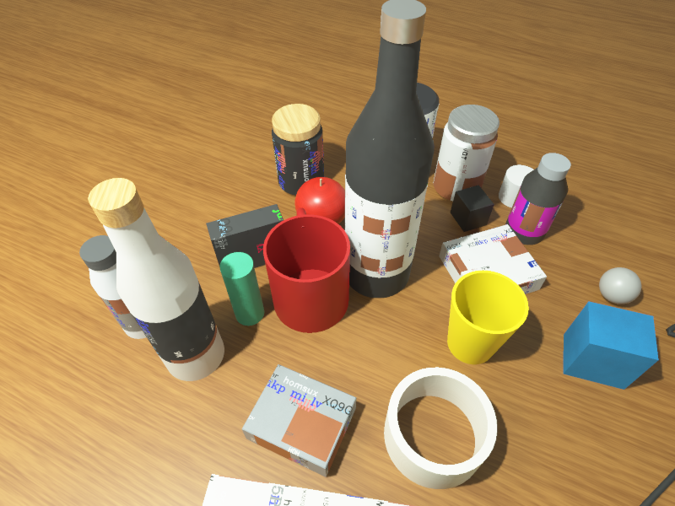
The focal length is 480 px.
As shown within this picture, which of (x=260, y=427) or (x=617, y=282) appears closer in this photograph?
(x=260, y=427)

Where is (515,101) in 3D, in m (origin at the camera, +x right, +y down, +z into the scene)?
(0.282, -0.240, 0.768)

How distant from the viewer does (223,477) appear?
1.291 ft

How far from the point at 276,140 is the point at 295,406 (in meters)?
0.308

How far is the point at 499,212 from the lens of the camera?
2.035 ft

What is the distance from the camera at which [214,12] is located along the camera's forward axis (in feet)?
3.133

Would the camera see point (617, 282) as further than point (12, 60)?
No

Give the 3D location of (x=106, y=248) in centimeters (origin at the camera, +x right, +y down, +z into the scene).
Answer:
(-20.2, -0.4, 42.4)

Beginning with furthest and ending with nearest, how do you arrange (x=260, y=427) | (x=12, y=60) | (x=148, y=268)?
(x=12, y=60) > (x=260, y=427) > (x=148, y=268)

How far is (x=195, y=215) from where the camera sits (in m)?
0.619

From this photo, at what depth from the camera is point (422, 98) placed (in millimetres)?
567

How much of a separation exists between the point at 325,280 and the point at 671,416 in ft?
1.153

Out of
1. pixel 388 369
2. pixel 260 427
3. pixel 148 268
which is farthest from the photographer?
pixel 388 369

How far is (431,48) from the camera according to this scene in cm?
86.8

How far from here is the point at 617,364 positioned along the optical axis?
17.53 inches

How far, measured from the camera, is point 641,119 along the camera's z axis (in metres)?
0.738

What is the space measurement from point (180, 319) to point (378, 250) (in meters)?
0.193

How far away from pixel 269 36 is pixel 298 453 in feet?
2.476

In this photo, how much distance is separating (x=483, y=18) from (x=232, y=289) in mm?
780

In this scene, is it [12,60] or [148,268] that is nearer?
[148,268]

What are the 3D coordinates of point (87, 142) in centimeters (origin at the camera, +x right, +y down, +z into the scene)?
(-36.6, -16.1, 70.9)

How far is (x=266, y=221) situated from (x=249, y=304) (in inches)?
3.63

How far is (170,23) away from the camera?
92.8 centimetres
